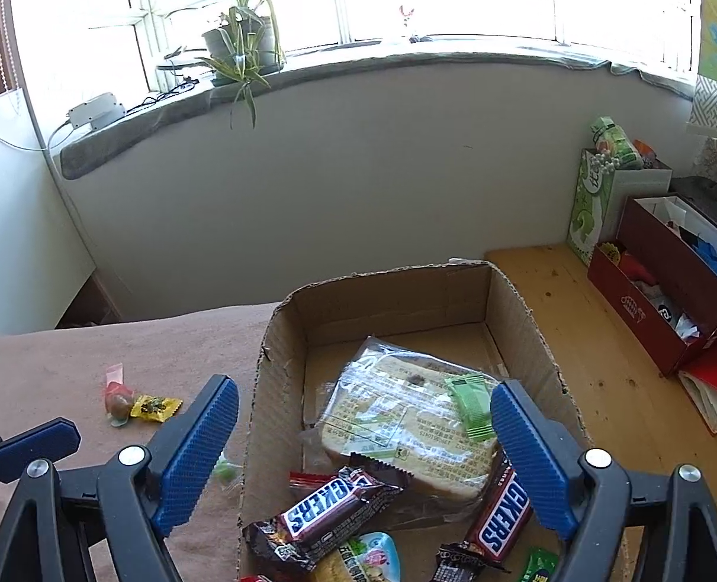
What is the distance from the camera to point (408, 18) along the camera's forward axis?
100.5cm

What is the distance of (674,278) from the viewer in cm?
46.2

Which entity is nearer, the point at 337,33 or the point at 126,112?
the point at 126,112

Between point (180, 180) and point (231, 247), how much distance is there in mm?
182

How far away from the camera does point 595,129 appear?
1.873 ft

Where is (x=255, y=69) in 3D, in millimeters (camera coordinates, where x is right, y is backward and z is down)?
(-145, -428, -309)

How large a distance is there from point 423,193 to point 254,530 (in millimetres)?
652

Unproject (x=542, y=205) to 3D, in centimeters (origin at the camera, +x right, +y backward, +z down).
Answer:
(40.3, -71.5, -18.6)

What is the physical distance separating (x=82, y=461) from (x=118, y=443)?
4.8 cm

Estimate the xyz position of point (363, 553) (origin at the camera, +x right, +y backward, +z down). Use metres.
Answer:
(0.002, -0.134, 0.119)

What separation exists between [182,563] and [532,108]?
2.638 feet

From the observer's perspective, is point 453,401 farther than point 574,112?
No

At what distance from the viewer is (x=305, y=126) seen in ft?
1.955

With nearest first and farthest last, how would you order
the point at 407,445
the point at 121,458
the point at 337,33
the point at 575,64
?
1. the point at 121,458
2. the point at 407,445
3. the point at 575,64
4. the point at 337,33

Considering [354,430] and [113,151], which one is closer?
[354,430]

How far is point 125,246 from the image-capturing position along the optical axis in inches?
28.41

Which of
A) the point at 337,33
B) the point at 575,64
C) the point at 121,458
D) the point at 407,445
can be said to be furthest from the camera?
the point at 337,33

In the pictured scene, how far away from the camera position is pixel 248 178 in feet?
2.128

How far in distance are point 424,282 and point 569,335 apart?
451mm

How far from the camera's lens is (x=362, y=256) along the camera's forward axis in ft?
2.548

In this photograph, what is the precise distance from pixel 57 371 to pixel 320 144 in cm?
55.5

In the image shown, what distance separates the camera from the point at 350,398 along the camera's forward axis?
8.18 inches

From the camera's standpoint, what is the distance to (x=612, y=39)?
3.302 ft
